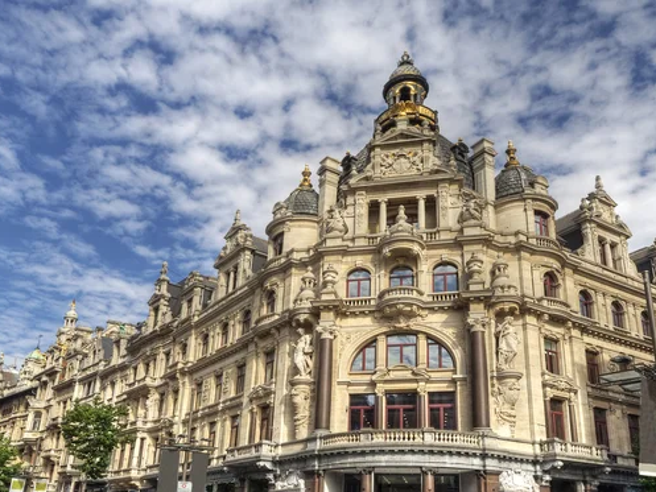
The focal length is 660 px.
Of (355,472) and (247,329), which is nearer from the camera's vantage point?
(355,472)

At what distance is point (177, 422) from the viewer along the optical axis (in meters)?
49.8

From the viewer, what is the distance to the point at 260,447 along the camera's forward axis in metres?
37.3

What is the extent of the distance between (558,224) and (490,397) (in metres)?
19.2

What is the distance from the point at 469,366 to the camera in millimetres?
35194

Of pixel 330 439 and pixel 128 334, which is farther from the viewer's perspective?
pixel 128 334

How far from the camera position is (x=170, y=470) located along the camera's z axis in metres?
23.5

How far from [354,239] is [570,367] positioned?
14.5 meters

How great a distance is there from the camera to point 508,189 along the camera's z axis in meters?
41.9

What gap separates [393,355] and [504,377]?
606 cm

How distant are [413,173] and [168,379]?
2643 cm

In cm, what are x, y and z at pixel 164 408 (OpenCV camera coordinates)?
(-1325, 1315, 5263)

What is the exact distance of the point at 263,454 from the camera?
121 feet

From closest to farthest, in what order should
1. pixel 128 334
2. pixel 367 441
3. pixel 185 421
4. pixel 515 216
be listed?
pixel 367 441, pixel 515 216, pixel 185 421, pixel 128 334

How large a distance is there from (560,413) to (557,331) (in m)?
4.64

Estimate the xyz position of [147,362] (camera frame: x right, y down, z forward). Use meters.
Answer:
(-16.23, 10.42, 58.27)

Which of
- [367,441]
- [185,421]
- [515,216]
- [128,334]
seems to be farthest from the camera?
[128,334]

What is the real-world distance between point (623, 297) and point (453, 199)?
13532 mm

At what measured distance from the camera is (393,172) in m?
41.9

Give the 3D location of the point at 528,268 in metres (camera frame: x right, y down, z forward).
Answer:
(11.66, 1.31, 38.56)

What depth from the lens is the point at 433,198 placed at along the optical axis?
4085 centimetres

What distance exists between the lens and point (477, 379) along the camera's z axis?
112 feet

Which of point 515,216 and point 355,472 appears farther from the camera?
point 515,216
